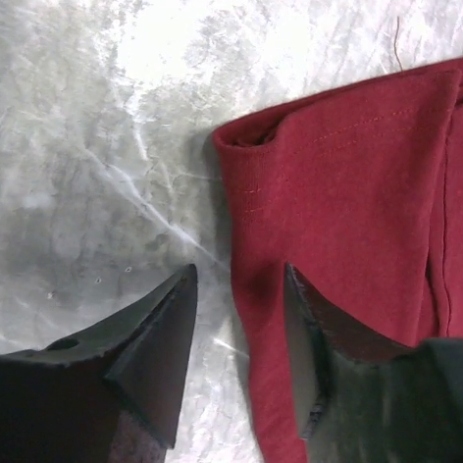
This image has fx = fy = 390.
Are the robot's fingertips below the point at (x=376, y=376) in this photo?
no
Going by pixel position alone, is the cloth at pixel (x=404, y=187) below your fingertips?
no
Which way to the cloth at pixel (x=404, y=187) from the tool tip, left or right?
right
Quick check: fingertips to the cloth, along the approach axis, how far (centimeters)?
approximately 4.2 cm
